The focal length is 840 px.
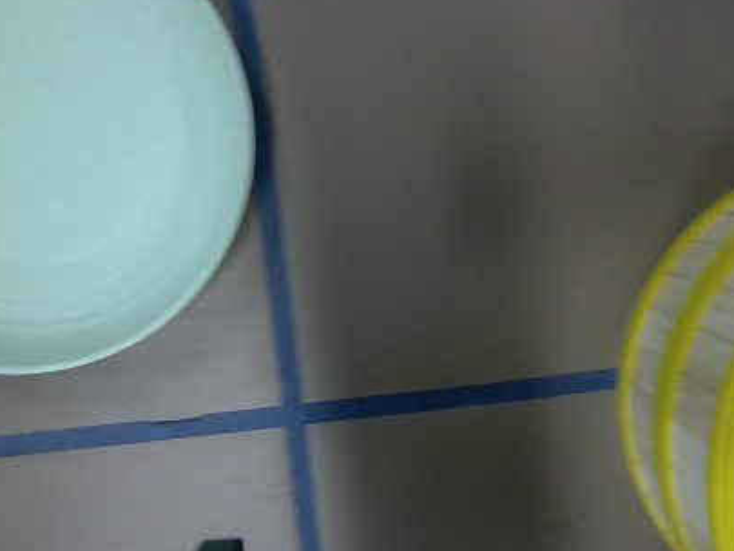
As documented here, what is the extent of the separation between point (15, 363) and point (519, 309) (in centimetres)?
22.1

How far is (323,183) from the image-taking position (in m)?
0.381

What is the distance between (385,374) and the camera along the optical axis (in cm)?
39.1

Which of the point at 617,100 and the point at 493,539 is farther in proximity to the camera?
the point at 493,539

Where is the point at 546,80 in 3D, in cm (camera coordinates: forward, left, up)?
(37.4, -8.2, 8.9)

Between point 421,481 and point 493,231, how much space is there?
12.2 centimetres

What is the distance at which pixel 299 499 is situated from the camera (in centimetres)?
39.8

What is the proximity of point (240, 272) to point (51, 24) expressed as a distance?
0.134 meters

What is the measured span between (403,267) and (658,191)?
12.4 cm

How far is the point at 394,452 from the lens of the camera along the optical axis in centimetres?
39.5

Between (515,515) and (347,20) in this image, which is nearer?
(347,20)

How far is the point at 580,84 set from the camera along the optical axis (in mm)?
374

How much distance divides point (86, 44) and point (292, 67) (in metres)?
0.089

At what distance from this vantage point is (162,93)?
0.374 m

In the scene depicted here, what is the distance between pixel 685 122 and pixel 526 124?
74 mm

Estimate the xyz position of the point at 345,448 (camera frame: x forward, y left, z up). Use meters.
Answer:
(0.395, 0.010, -0.081)

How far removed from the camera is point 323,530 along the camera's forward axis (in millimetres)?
399

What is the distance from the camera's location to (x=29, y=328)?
1.254 ft

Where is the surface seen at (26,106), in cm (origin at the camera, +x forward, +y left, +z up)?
(37.6, 14.8, 7.4)

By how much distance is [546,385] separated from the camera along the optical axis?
39.0cm
